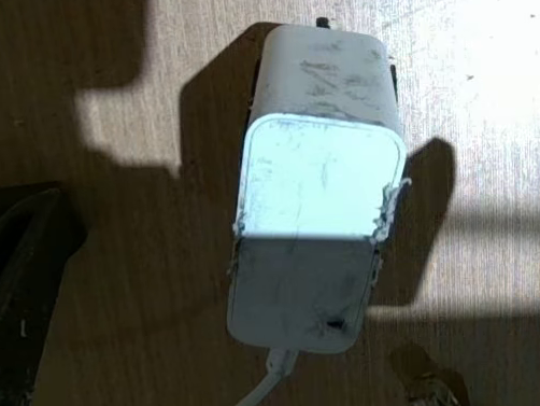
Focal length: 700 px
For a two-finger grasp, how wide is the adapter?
3.0 cm

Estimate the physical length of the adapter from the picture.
7.4 cm

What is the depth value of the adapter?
13.3 cm

